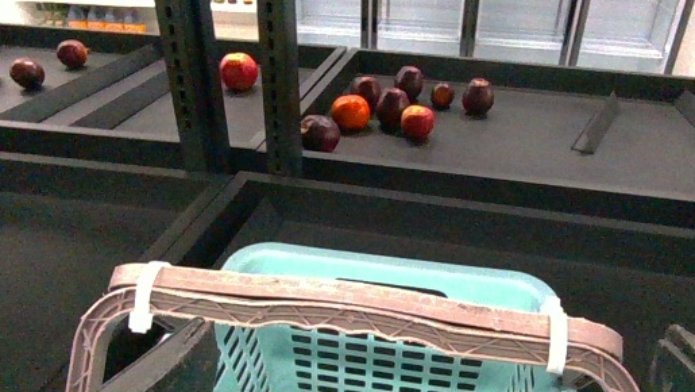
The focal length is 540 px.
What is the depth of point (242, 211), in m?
0.859
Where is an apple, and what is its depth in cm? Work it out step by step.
Position in the image: (419, 119)
Edges: (414, 140), (420, 106)
Size in pixels = √((420 - 414)² + (140 - 106)²) = 35 px
True size ≈ 7.9 cm
Distance from the camera = focal length × true size / size in pixels = 540 × 7.9 / 35 = 121.9 cm
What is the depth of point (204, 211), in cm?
80.7
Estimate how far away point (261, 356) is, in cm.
52.5
